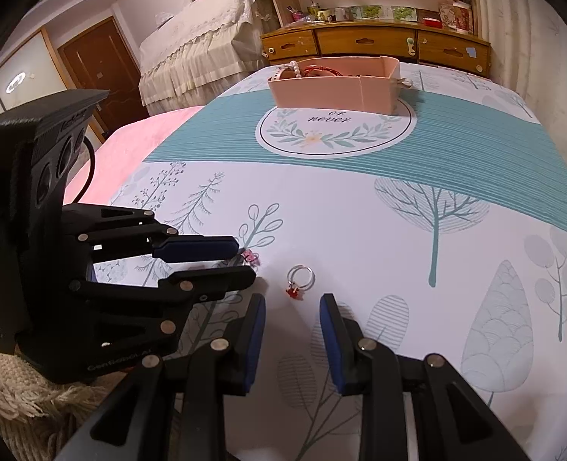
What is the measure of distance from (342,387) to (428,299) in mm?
81

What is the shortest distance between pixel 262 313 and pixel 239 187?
0.14 m

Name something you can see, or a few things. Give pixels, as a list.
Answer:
- red-stone ring (300, 277)

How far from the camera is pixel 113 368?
0.06 meters

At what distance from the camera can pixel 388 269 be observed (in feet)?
0.43

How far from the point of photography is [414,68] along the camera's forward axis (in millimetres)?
338

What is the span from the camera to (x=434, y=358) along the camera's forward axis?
0.06 metres

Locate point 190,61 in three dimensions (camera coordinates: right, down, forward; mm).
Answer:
(-668, -1204, 1235)

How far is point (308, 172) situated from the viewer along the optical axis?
204 mm

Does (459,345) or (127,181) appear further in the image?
(127,181)

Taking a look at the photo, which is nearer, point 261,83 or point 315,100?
point 315,100

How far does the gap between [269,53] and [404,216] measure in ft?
4.54

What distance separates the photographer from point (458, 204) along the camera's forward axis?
0.460 ft

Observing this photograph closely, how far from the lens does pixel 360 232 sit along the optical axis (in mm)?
152

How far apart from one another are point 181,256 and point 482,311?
0.20 metres

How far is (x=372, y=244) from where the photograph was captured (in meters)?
0.14

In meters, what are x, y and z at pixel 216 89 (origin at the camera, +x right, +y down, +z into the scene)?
(-0.467, -0.976, 1.347)

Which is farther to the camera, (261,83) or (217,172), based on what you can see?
(261,83)
